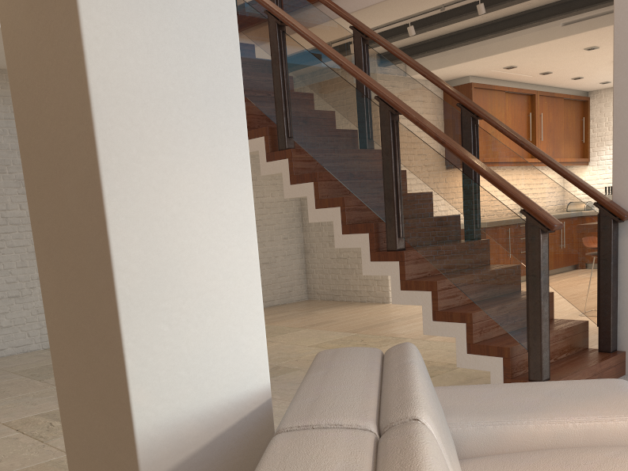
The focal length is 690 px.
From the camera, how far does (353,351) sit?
7.37 feet

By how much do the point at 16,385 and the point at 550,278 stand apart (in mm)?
4274

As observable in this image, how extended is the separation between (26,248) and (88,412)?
598 cm

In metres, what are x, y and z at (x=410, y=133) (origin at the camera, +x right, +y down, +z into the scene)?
(0.60, -0.62, 4.47)

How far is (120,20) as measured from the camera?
1696 mm

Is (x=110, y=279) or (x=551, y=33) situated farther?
(x=551, y=33)

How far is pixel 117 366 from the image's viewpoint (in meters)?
1.67

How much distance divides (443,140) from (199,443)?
9.53ft

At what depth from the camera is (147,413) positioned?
5.51ft

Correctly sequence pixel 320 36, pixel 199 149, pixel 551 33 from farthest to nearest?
pixel 551 33 > pixel 320 36 > pixel 199 149

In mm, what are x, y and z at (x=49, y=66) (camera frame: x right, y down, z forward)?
(-639, -402, 1759)

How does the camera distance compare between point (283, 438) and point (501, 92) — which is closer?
point (283, 438)

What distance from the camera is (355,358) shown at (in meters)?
2.12

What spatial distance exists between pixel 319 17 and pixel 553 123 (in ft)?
19.5

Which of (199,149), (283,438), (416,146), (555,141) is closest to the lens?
(283,438)

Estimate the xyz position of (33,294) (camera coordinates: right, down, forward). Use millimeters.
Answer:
(-2972, 619, 7308)

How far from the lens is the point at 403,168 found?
453 cm

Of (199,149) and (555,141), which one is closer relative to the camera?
(199,149)

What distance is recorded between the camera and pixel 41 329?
289 inches

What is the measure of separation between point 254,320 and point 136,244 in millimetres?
414

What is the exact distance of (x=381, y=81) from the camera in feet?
19.0

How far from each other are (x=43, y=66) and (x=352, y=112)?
3.19 metres

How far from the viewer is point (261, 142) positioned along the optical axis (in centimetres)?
545
